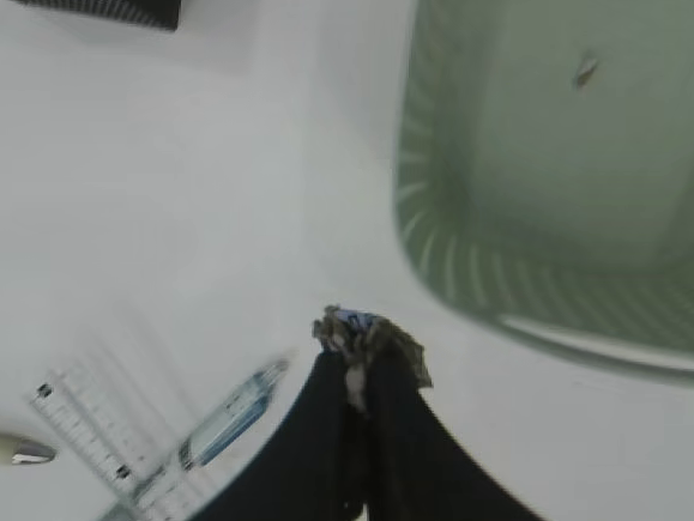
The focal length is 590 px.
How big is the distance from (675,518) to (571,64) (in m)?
0.206

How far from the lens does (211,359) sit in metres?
0.275

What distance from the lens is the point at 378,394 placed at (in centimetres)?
9.8

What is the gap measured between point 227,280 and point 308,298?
0.125 feet

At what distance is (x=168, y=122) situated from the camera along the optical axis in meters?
0.261

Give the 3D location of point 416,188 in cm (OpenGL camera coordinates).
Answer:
(2.8, 2.9, -23.7)

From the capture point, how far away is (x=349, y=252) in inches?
10.30

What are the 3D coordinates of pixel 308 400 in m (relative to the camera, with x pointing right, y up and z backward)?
(-0.006, -0.023, -0.097)

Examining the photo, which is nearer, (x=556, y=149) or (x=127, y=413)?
(x=556, y=149)

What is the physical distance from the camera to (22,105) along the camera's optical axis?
0.266 metres

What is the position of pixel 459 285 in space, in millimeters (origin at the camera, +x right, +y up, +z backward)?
(37, -8, -191)

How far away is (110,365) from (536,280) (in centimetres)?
19.5

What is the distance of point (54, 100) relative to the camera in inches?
10.40

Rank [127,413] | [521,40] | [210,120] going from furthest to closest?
[127,413]
[210,120]
[521,40]

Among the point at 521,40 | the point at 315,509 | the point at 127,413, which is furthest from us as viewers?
the point at 127,413

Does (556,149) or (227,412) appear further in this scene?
(227,412)

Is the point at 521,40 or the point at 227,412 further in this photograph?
the point at 227,412

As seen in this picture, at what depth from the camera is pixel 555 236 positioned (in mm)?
251

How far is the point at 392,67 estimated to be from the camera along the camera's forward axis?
24.7 cm

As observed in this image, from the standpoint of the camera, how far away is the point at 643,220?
24.7cm

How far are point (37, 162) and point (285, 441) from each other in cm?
23.6

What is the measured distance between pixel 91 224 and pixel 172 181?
0.140ft

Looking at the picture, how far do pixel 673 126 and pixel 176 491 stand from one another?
27.2cm
